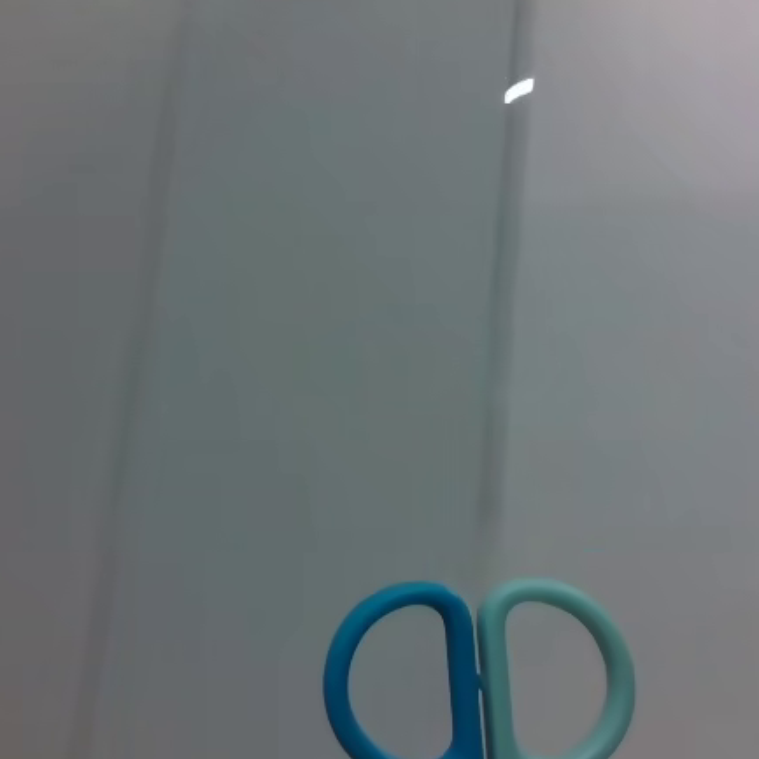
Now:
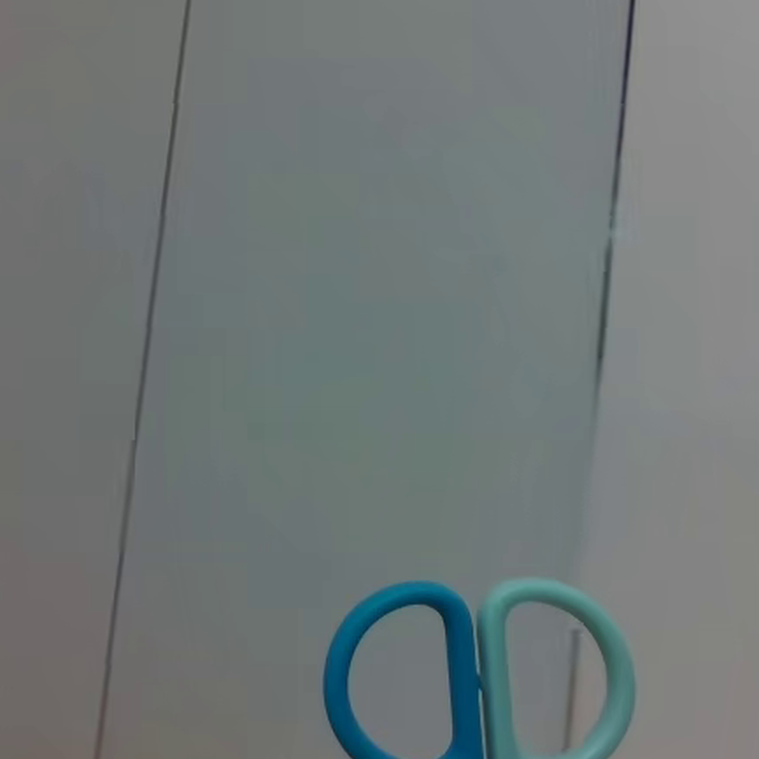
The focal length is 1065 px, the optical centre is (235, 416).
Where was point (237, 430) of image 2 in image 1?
[188, 585]
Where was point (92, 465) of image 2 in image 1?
[68, 615]
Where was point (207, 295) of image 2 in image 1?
[170, 467]
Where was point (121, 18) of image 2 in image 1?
[115, 242]
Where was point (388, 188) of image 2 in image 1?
[319, 377]
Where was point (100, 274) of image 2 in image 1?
[86, 450]
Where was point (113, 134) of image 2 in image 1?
[103, 334]
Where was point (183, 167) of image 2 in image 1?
[156, 361]
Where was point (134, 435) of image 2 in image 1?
[104, 589]
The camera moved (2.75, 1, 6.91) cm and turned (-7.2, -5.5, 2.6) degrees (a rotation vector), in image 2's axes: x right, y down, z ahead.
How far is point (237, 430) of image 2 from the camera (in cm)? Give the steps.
Same point in image 1: (188, 585)
Lens distortion: small
Corrected for the turn = (188, 585) rotated by (7.2, 5.5, -2.6) degrees = (295, 449)
Parallax in x = 295 - 237 = 58 px
Pixels from centre = 295 - 235 = 60 px
Depth = (focal length × move right - pixels from centre × move ahead) / parallax = (1065 × 2.75 - 60 × 6.91) / 58 = (2928.75 - 414.6) / 58 = 2514.15 / 58 = 43.3 cm
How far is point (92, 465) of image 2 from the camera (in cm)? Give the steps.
Same point in image 1: (68, 615)
Lens distortion: small
Corrected for the turn = (68, 615) rotated by (7.2, 5.5, -2.6) degrees = (179, 482)
Parallax in x = 179 - 92 = 87 px
Pixels from centre = 179 - 235 = -56 px
Depth = (focal length × move right - pixels from centre × move ahead) / parallax = (1065 × 2.75 - (-56) × 6.91) / 87 = (2928.75 - (-386.96)) / 87 = 3315.71 / 87 = 38.1 cm
